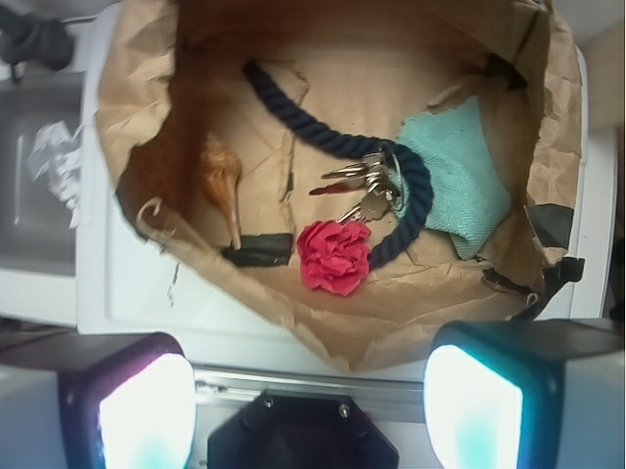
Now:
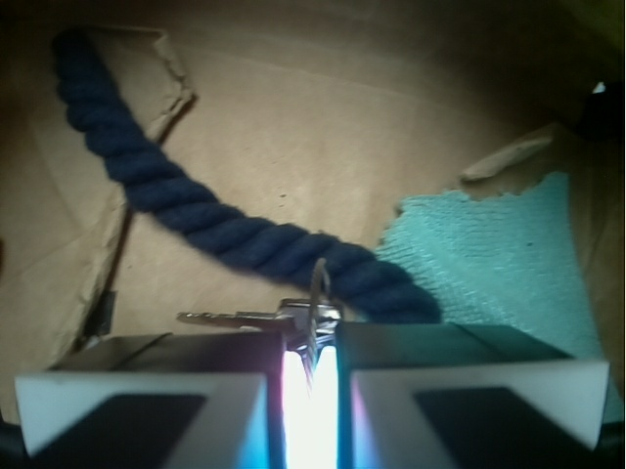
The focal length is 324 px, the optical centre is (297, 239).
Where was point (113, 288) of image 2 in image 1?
[292, 171]
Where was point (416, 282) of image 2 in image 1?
[412, 151]
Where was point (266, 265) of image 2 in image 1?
[353, 151]
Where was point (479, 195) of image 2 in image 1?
[437, 112]
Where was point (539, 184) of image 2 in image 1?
[464, 102]
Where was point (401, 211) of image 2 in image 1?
[404, 123]
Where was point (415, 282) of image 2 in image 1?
[412, 151]
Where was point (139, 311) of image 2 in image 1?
[303, 179]
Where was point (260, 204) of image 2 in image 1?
[344, 129]
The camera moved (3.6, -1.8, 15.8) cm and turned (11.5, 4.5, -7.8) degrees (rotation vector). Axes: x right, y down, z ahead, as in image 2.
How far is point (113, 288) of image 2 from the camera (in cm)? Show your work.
Same point in image 1: (292, 171)
Lens distortion: small
Without the rotation = (292, 171) rotated by (-11.5, -4.5, 7.8) degrees = (272, 235)
Disparity in x = 272 - 113 = 159 px
Pixels from centre = 272 - 297 = -25 px
Depth = (focal length * move right - pixels from centre * move ahead) / disparity = (324 * 3.6 - (-25) * 15.8) / 159 = (1166.4 - (-395)) / 159 = 1561.4 / 159 = 9.8 cm
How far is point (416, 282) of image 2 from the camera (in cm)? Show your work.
Same point in image 1: (412, 151)
Lens distortion: small
Without the rotation = (412, 151) rotated by (-11.5, -4.5, 7.8) degrees = (387, 233)
Disparity in y = 233 - 282 = -49 px
Pixels from centre = 233 - 239 = -6 px
Depth = (focal length * move down - pixels from centre * move ahead) / disparity = (324 * (-1.8) - (-6) * 15.8) / (-49) = (-583.2 - (-94.8)) / (-49) = -488.4 / (-49) = 10.0 cm
